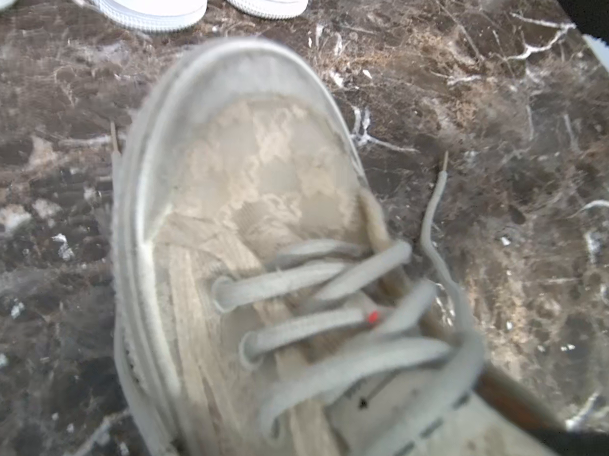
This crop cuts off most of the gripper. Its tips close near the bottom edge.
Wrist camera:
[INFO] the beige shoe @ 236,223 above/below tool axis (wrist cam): up by 5.7 centimetres
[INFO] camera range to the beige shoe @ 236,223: 9.2 centimetres
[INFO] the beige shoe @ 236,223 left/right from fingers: left by 0.7 centimetres
